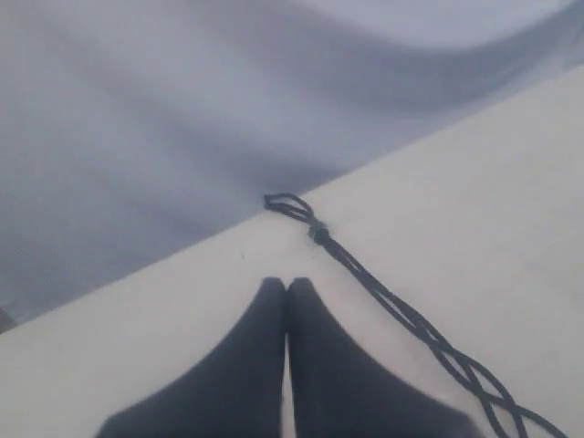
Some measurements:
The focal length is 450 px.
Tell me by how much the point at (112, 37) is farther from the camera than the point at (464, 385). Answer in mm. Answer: Roughly 370 mm farther from the camera.
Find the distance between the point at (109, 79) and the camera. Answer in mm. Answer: The depth is 842 mm.
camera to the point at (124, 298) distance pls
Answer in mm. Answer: It's roughly 690 mm from the lens.
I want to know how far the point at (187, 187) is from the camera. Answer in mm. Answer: It's 993 mm away.
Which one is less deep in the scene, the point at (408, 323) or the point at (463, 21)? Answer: The point at (408, 323) is closest.
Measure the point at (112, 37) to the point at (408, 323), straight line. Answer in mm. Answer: Close to 695 mm.
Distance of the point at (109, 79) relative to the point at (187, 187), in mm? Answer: They're about 270 mm apart.
